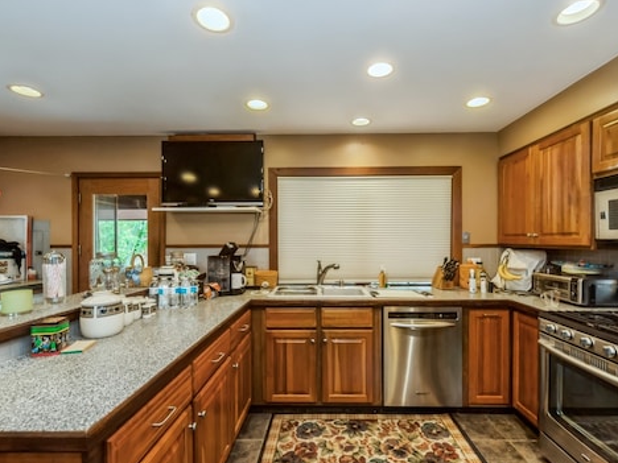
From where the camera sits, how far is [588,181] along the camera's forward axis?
2132 millimetres

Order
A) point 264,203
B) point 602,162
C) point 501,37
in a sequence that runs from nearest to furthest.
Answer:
1. point 501,37
2. point 602,162
3. point 264,203

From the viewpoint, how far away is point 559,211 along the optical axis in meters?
2.36

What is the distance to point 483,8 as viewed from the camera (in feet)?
4.87

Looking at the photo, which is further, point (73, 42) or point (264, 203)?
point (264, 203)

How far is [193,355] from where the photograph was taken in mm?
1482

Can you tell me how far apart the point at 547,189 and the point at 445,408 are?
6.28ft

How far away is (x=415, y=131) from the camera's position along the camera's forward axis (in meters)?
3.22

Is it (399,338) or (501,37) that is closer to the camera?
(501,37)

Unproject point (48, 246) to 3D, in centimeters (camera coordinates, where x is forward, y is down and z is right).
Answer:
(338, 15, -265)

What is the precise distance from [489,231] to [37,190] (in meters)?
4.59

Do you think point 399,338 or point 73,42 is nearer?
point 73,42

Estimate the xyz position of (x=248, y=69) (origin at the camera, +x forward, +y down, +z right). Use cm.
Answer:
(205, -100, -37)

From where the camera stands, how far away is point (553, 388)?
1.98 m

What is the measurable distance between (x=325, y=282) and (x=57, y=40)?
264 cm

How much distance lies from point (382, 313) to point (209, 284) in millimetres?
1483

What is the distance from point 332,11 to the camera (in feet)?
4.96

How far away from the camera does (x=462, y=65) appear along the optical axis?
199 centimetres

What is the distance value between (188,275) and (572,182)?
2.81 m

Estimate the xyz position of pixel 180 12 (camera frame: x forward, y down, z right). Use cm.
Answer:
(153, -101, -59)

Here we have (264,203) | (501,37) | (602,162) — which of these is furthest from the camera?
(264,203)

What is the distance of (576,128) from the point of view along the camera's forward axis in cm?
223

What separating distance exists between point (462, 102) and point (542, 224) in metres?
1.15
